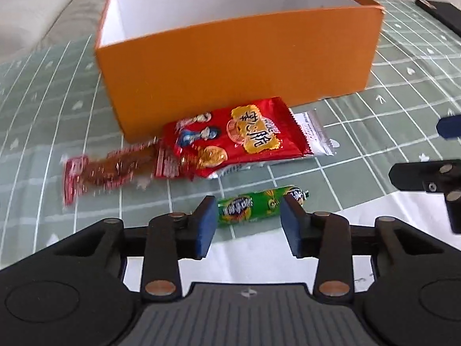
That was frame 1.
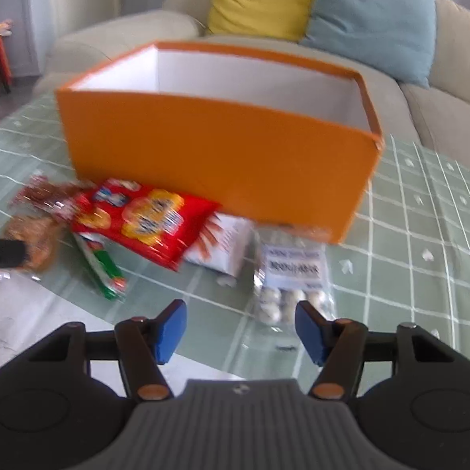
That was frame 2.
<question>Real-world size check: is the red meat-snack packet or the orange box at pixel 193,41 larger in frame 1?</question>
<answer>orange box</answer>
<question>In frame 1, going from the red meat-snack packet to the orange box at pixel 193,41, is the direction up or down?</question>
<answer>up</answer>
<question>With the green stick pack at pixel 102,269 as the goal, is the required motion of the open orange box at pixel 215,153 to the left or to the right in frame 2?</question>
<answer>left</answer>
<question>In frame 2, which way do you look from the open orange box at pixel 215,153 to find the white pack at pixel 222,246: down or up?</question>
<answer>down</answer>
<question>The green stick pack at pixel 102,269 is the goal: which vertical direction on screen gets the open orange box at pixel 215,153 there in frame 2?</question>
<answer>down</answer>
